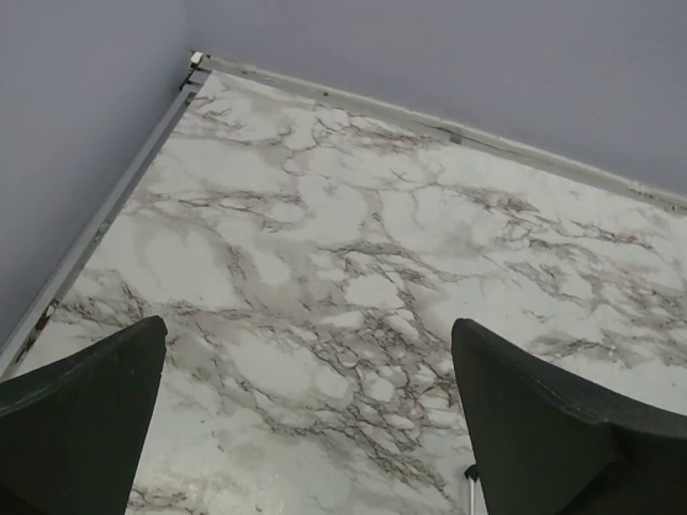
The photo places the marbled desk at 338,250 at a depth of 0.50 m.
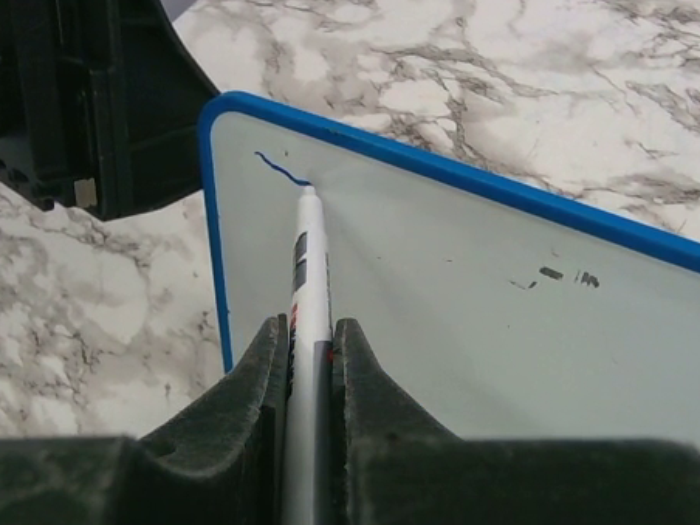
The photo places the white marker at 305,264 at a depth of 0.16 m.
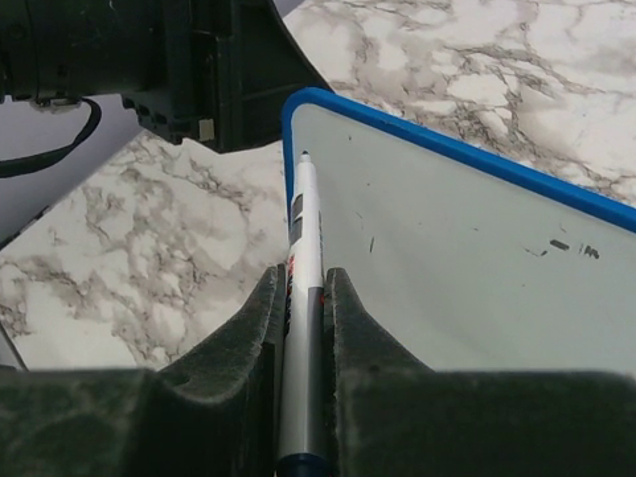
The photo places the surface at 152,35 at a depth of 0.21 m.
